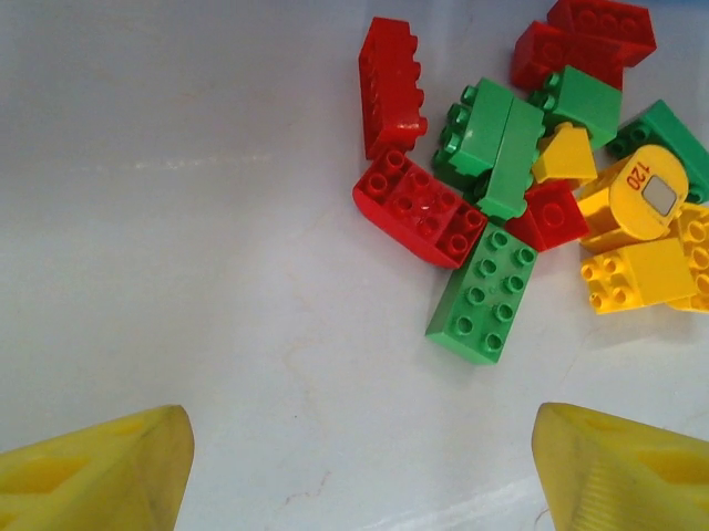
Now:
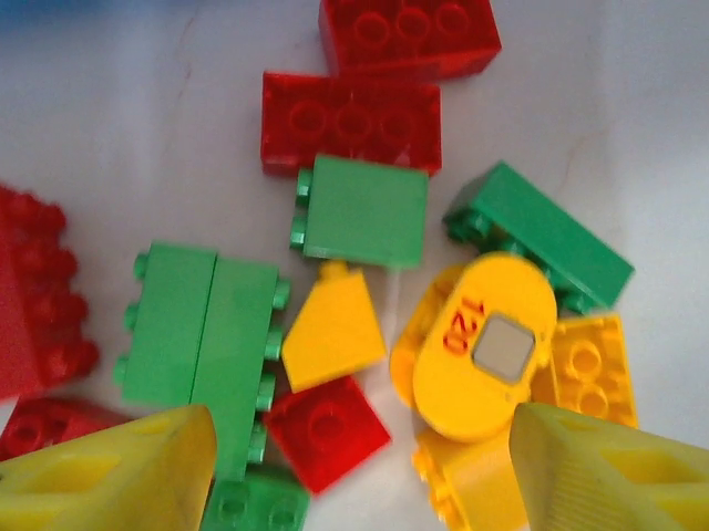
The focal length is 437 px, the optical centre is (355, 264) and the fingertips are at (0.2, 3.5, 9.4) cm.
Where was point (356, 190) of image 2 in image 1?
[585, 87]
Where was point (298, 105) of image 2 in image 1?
[548, 44]
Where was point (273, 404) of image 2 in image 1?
[529, 188]
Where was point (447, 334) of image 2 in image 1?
[629, 176]
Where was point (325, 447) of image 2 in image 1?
[550, 224]
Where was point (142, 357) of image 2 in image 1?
[472, 133]
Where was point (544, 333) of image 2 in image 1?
[681, 195]
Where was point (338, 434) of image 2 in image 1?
[559, 219]
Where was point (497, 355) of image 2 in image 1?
[656, 197]
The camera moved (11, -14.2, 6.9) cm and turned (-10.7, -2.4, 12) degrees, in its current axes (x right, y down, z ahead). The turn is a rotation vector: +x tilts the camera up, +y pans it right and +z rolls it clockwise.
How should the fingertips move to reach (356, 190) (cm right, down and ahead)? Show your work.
Match in image 1: (585, 87)
Lens distortion: small
Corrected for the turn = (585, 87) rotated by (10.7, 2.4, -12) degrees = (580, -77)
Parallax in y = -77 - 190 = -267 px
Pixels from centre = -77 - 264 = -341 px
Depth = (focal length · move down - pixels from centre · move ahead) / parallax = (437 · (-14.2) - (-341) · 6.9) / (-267) = (-6205.4 - (-2352.9)) / (-267) = -3852.5 / (-267) = 14.4 cm
Right of the camera = (x - centre x) · depth / focal length = (356 - 355) · 14.4 / 437 = 0.0 cm
Down from the camera = (y - centre y) · depth / focal length = (190 - 264) · 14.4 / 437 = -2.4 cm
From the fingertips = (right, down, depth) - fingertips = (0.0, -2.4, 14.4) - (0.2, 3.5, 9.4) = (-0.2, -5.9, 5.0) cm
Would the fingertips close on that exact spot? no
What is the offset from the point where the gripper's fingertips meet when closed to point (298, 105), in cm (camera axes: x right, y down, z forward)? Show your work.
Match in image 1: (548, 44)
Lens distortion: small
Corrected for the turn = (548, 44) rotated by (10.7, 2.4, -12) degrees = (531, -121)
Parallax in x = 531 - 298 = 233 px
Pixels from centre = 531 - 355 = 176 px
Depth = (focal length · move right - pixels from centre · move ahead) / parallax = (437 · 11 - 176 · 6.9) / 233 = (4807 - 1214.4) / 233 = 3592.6 / 233 = 15.4 cm
Right of the camera = (x - centre x) · depth / focal length = (298 - 355) · 15.4 / 437 = -2.0 cm
Down from the camera = (y - centre y) · depth / focal length = (105 - 264) · 15.4 / 437 = -5.6 cm
From the fingertips = (right, down, depth) - fingertips = (-2.0, -5.6, 15.4) - (0.2, 3.5, 9.4) = (-2.2, -9.1, 6.0) cm
Would the fingertips close on that exact spot? no
